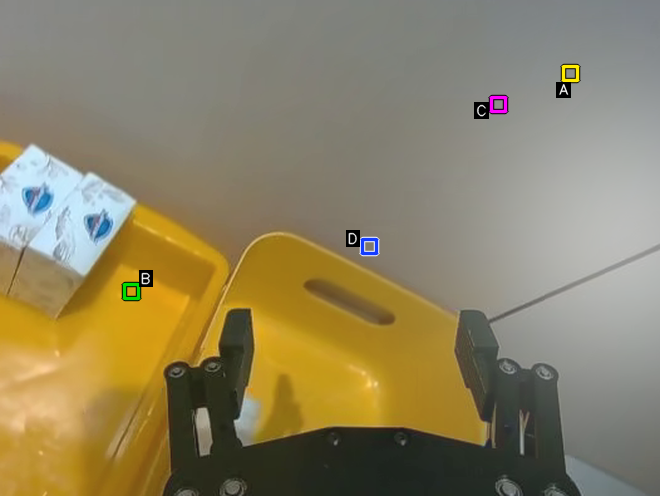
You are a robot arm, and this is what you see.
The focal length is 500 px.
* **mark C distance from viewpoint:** 229 millimeters.
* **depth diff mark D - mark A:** 136 millimeters.
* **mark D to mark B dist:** 191 millimeters.
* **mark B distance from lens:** 386 millimeters.
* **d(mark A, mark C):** 33 millimeters.
